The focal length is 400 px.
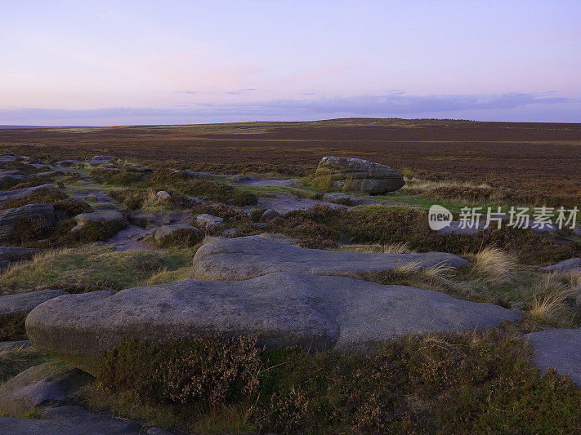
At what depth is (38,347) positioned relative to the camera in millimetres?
6461

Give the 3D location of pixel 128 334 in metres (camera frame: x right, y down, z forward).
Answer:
(-2.34, 1.69, 5.80)

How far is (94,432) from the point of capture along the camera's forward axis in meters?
4.55

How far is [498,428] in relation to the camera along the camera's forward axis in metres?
4.26

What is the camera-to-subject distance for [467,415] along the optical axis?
176 inches

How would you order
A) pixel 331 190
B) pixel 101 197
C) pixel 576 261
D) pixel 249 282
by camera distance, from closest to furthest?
pixel 249 282 < pixel 576 261 < pixel 101 197 < pixel 331 190

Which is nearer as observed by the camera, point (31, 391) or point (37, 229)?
point (31, 391)

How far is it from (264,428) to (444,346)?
2.58 metres

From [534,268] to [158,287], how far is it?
405 inches

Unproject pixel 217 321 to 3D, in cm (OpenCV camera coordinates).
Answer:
(-103, 149, 572)

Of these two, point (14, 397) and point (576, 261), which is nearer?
point (14, 397)

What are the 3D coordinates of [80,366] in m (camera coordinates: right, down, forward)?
(-3.21, 2.27, 6.10)

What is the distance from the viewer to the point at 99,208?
2058 centimetres

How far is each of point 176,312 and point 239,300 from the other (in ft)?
3.21

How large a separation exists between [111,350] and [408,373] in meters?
4.11

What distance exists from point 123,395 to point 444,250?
11536mm

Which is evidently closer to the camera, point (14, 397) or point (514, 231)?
point (14, 397)

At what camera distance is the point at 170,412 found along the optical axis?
5015 millimetres

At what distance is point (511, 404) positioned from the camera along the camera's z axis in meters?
4.41

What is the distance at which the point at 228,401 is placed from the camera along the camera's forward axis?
16.7ft

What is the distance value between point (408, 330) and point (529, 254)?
373 inches

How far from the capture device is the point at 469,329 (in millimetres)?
5852

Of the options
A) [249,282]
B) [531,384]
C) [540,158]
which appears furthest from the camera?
[540,158]
